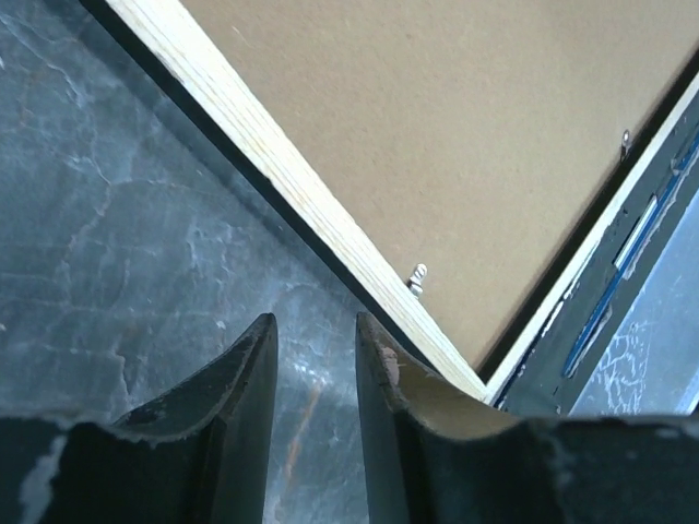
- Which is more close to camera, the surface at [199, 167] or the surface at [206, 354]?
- the surface at [199, 167]
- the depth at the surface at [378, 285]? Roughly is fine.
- ~19 cm
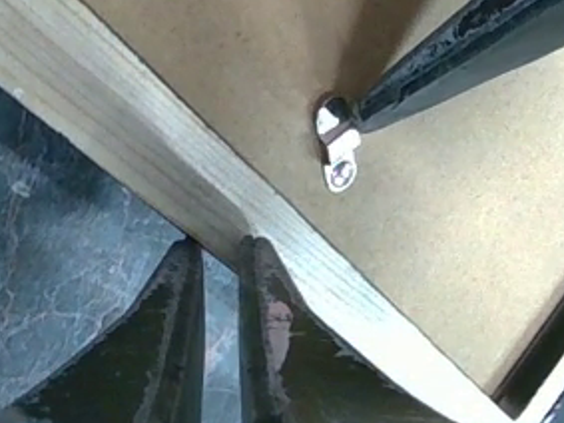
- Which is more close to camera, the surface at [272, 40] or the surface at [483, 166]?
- the surface at [272, 40]
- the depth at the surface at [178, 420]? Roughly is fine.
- ~8 cm
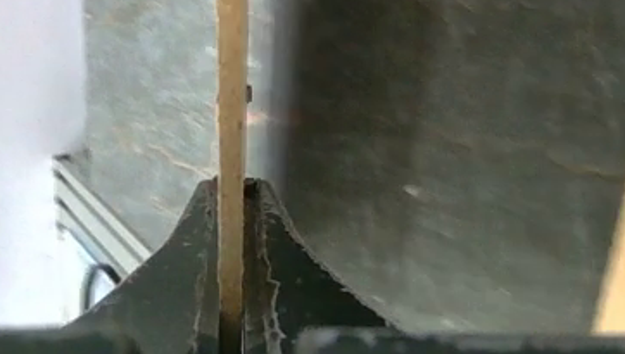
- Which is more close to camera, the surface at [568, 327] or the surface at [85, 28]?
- the surface at [568, 327]
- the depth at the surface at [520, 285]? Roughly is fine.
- ~30 cm
